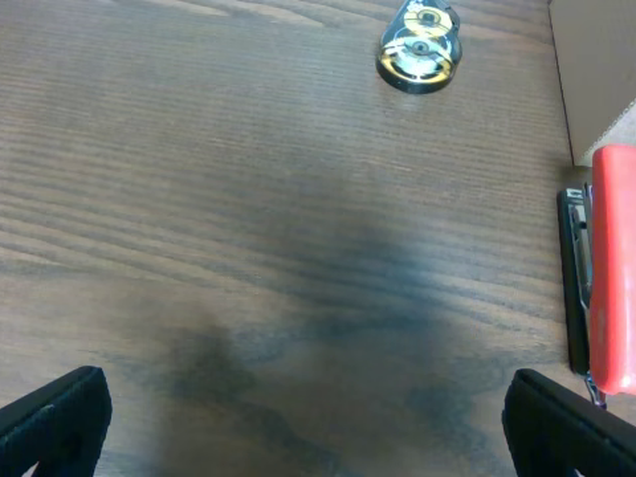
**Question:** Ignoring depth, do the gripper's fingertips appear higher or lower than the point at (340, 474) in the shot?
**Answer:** higher

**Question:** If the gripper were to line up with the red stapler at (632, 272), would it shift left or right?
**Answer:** right

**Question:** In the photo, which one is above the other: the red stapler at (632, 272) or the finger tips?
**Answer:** the red stapler at (632, 272)

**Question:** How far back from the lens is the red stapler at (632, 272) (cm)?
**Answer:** 15.6

